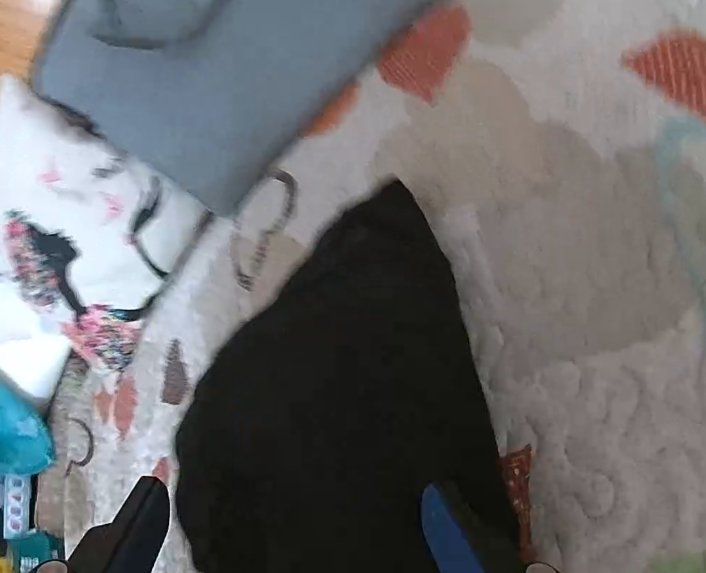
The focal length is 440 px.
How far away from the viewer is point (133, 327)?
53.6cm

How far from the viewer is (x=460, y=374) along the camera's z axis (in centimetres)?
16.1

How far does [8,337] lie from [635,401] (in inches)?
34.93

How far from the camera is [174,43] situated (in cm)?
33.7

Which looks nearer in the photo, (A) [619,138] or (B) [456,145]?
(A) [619,138]

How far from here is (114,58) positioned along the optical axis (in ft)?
1.122

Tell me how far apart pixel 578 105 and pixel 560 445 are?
164 millimetres

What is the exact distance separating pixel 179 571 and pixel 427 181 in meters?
0.388

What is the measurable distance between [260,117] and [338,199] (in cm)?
13.3

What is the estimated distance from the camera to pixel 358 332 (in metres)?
0.183

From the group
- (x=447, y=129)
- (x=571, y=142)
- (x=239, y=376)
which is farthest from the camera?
(x=447, y=129)

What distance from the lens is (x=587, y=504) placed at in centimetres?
13.0

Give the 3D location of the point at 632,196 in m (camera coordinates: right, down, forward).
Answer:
(0.122, -0.045, 0.162)

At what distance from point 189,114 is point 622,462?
420 mm

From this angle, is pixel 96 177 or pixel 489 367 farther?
pixel 96 177

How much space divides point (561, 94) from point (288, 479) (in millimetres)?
234

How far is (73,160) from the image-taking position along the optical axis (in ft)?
1.391

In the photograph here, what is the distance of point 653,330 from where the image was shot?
0.139 m

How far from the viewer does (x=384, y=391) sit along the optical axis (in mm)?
163

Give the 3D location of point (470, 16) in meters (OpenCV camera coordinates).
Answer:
(0.089, -0.196, 0.264)

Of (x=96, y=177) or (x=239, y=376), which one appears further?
(x=96, y=177)

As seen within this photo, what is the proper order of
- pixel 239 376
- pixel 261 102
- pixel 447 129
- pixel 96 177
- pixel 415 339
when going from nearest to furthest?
pixel 415 339 < pixel 239 376 < pixel 447 129 < pixel 261 102 < pixel 96 177

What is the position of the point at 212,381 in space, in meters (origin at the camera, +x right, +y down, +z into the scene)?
(-0.080, 0.053, 0.237)
